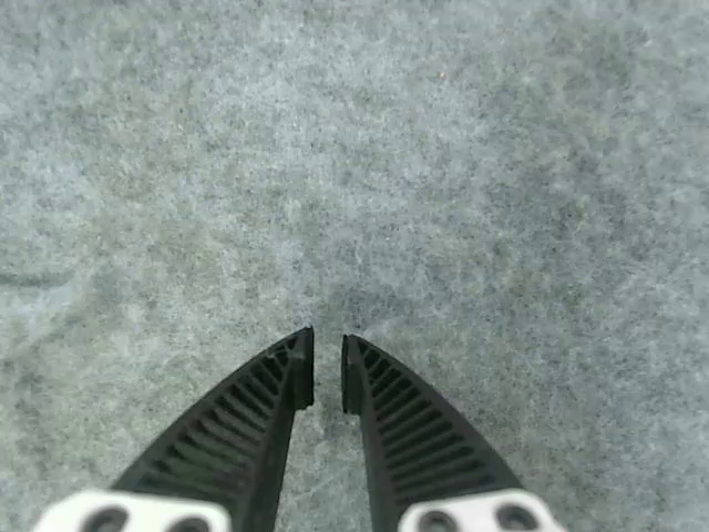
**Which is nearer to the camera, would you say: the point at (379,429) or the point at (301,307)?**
point at (379,429)

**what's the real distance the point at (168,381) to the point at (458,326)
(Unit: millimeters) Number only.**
89

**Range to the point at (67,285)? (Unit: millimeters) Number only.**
151

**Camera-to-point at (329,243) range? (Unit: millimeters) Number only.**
156

